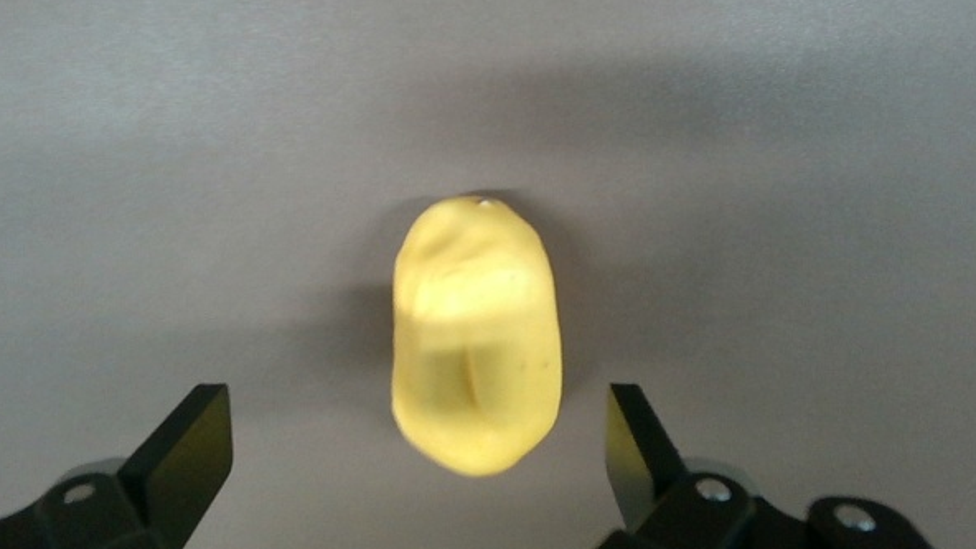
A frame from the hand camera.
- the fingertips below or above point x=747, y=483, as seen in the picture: Above.
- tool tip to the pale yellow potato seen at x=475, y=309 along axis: 2.7 cm.
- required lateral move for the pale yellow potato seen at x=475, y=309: Right.
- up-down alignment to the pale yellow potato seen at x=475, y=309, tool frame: 2.3 cm up.
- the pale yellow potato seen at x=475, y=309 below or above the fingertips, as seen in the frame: Above.
